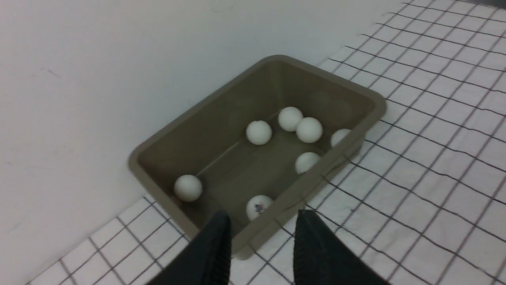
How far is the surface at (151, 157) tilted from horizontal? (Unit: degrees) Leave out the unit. 82
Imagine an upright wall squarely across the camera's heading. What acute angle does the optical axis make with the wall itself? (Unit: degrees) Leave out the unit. 47
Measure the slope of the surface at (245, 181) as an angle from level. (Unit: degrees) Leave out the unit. 0
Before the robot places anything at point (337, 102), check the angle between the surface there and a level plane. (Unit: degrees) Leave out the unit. 83
